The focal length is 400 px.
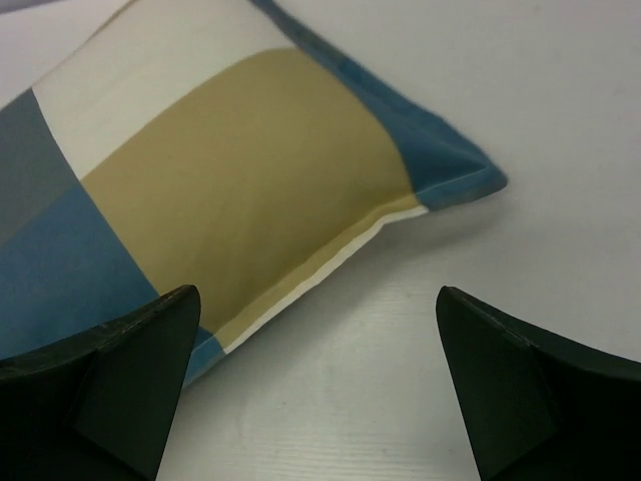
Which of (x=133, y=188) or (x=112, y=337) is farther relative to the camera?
(x=133, y=188)

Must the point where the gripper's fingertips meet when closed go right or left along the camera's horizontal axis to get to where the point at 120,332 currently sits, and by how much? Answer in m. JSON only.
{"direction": "left", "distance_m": 0.046}

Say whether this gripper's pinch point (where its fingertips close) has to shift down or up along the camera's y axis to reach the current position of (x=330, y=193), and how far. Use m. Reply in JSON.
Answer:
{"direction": "up", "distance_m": 0.050}

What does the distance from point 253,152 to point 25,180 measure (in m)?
0.164

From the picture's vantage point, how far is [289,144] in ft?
0.880

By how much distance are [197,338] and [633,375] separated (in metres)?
0.277

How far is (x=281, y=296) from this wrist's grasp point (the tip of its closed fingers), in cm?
14.3

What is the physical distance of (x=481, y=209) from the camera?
361 mm

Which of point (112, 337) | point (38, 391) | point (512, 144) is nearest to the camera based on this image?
point (38, 391)

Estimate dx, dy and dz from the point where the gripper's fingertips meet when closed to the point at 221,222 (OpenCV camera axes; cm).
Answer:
(-6.2, -3.0, 11.6)

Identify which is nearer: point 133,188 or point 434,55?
point 133,188

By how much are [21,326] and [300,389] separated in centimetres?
22.2

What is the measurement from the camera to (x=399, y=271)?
0.366 m

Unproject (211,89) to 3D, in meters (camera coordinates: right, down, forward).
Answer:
(-0.075, -0.105, 0.277)

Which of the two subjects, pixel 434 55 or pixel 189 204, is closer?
pixel 189 204

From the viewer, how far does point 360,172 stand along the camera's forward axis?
0.916ft

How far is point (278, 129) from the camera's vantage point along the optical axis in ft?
0.882

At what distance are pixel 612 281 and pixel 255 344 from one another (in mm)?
315

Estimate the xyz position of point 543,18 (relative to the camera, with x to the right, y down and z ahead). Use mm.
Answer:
(229, -224, 396)

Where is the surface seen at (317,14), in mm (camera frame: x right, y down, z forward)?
(-1, -273, 475)

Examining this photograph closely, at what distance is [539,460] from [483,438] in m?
0.029

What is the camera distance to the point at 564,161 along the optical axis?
35.3 cm

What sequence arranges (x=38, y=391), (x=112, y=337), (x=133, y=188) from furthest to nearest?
(x=133, y=188), (x=112, y=337), (x=38, y=391)

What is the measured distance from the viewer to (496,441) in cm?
9.7

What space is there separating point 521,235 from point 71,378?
0.354m

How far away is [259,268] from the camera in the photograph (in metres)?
0.279

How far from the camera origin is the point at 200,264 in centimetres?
26.7
